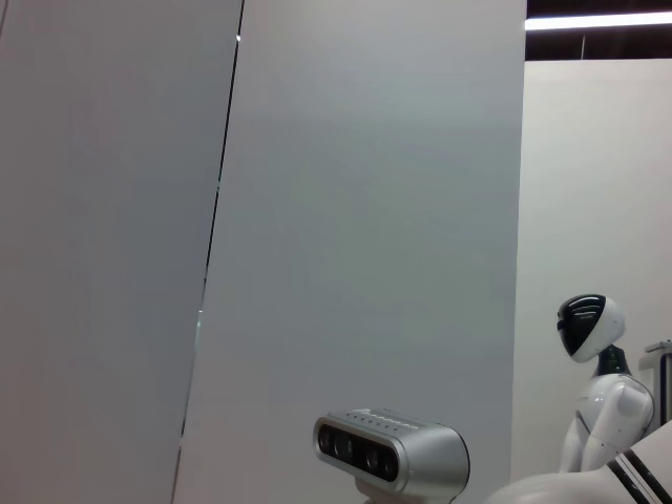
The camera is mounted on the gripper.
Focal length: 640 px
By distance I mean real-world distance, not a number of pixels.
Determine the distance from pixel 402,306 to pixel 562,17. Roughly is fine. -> 3.95 m
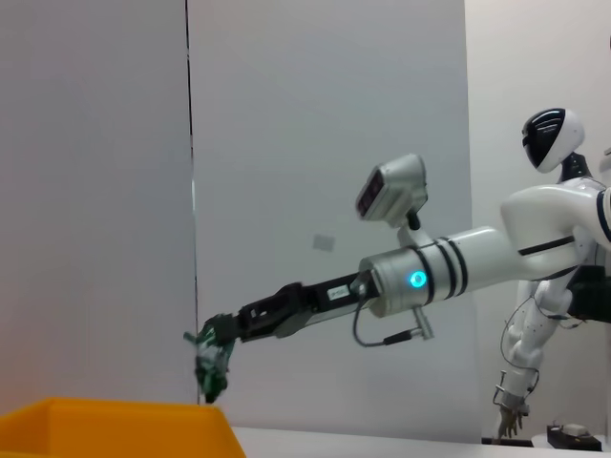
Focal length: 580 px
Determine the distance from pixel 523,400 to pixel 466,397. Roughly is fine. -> 1.30 m
